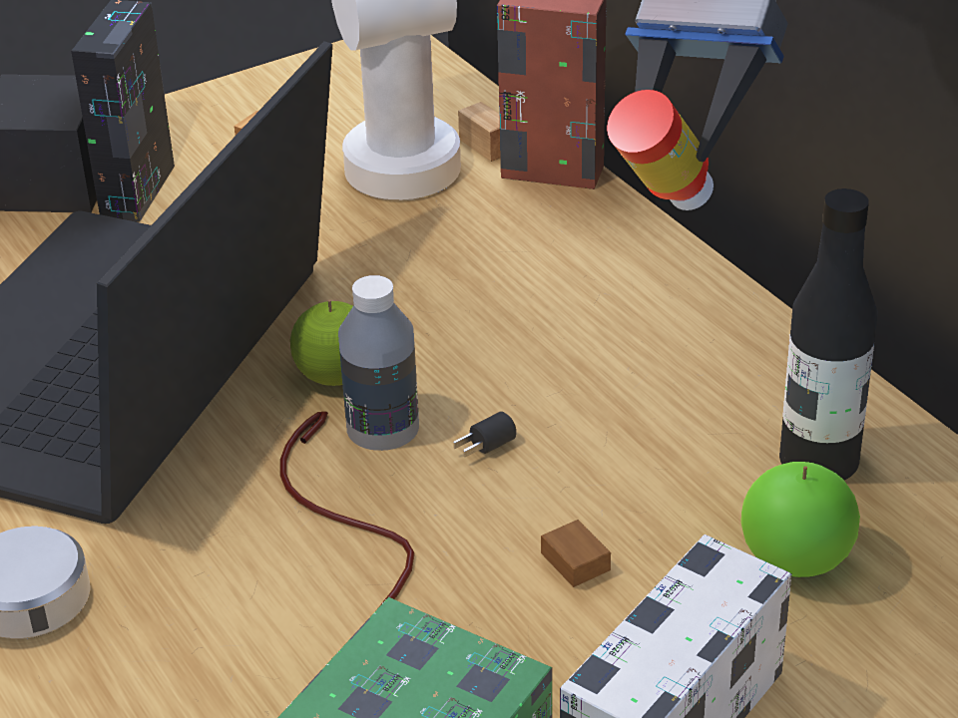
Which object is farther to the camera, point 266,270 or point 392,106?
point 392,106

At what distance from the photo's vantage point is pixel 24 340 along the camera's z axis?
5.192 feet

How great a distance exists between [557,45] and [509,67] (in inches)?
2.02

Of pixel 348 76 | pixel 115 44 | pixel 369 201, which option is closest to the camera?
pixel 115 44

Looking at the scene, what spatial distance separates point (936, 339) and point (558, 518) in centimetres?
36.1

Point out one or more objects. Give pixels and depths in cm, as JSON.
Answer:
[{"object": "bottle", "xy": [661, 149], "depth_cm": 116.1}, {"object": "charger", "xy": [488, 434], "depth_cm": 145.7}]

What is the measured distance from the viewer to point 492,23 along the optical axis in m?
2.002

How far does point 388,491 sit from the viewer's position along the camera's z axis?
143.9 centimetres

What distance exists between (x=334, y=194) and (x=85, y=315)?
0.916 ft

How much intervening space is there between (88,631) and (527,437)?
36.7 cm

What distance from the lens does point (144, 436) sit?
141.8 centimetres

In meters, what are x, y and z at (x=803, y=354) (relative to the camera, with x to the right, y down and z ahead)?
(0.232, -0.003, 1.372)

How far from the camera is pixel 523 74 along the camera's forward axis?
1712 mm

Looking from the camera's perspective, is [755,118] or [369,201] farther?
[369,201]

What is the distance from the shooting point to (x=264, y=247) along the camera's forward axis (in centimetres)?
153.3

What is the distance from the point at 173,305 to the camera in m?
1.389

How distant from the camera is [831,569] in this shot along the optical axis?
1360 millimetres

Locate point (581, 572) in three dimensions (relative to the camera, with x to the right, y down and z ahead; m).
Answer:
(0.072, 0.150, 1.347)
